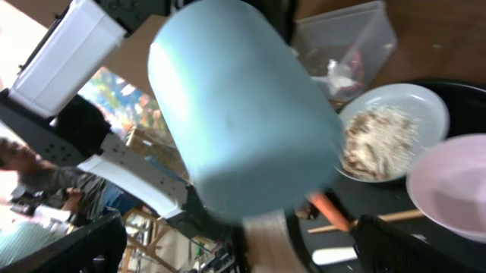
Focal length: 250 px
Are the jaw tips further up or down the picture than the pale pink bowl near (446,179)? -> Down.
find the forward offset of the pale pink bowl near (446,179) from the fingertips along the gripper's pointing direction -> 186 mm.
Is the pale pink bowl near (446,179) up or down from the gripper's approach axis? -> Down.
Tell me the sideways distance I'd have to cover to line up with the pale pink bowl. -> Right 256 mm.
